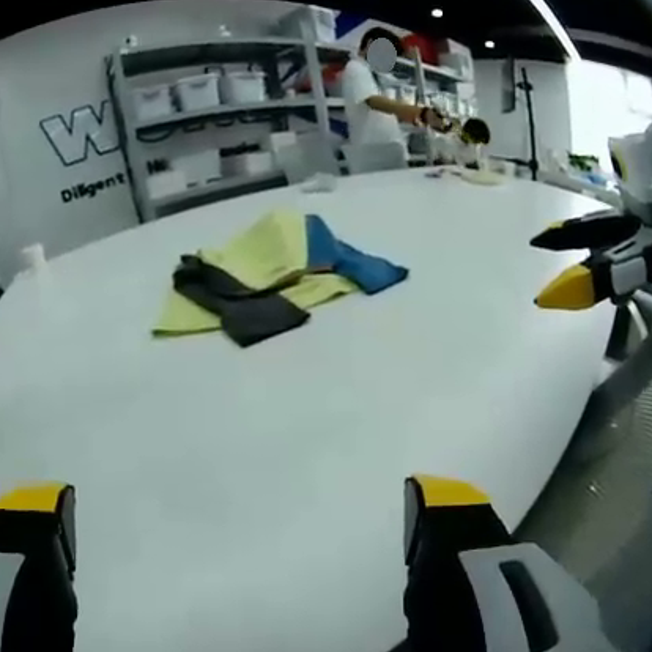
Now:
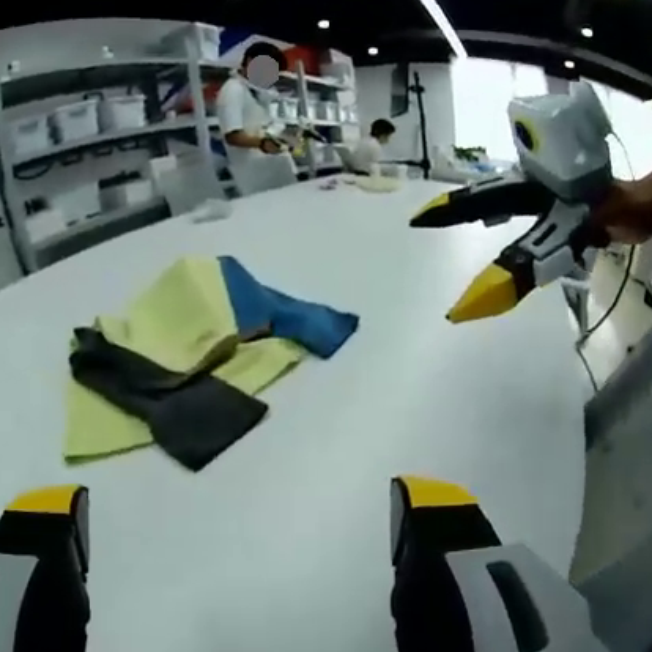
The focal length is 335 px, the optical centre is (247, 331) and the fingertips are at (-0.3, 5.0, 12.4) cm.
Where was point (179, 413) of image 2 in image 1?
[245, 312]
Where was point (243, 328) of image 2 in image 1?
[311, 265]
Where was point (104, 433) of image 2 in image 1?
[186, 320]
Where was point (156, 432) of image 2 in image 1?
[224, 321]
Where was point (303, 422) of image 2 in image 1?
[339, 334]
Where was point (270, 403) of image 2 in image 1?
[312, 314]
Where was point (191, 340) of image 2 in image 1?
[268, 271]
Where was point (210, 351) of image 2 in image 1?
[280, 278]
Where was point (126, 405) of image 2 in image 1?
[207, 304]
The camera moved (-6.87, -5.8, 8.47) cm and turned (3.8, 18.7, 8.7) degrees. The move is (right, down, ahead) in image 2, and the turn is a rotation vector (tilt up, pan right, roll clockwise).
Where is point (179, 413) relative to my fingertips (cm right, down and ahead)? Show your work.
Match in image 1: (245, 312)
Lens distortion: small
Without the rotation = (245, 312) rotated by (-3.8, -18.7, -8.7) degrees = (131, 343)
Disparity in y = 343 - 413 = -70 px
Pixels from centre = 343 - 331 = 12 px
Depth = (focal length * move down - pixels from centre * move ahead) / disparity = (335 * (-5.8) - 12 * 8.47) / (-70) = (-1943 - 101.64) / (-70) = -2044.64 / (-70) = 29.2 cm
Right of the camera ~ -6.2 cm
Down from the camera ~ 7.4 cm
Offset = (right, down, depth) - fingertips = (-6.2, 7.4, 29.2) - (-0.3, 5.0, 12.4) = (-5.9, 2.4, 16.8) cm
If I closed now, would that point be between the fingertips? no
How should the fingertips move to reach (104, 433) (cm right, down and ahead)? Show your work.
Match in image 1: (186, 320)
Lens distortion: too large to triangulate
Estimated depth ~ 27.3 cm
Right of the camera ~ -12.9 cm
Down from the camera ~ 9.2 cm
Offset = (right, down, depth) - fingertips = (-12.9, 9.2, 27.3) - (-0.3, 5.0, 12.4) = (-12.6, 4.2, 14.9) cm
If I closed now, would that point be between the fingertips? no
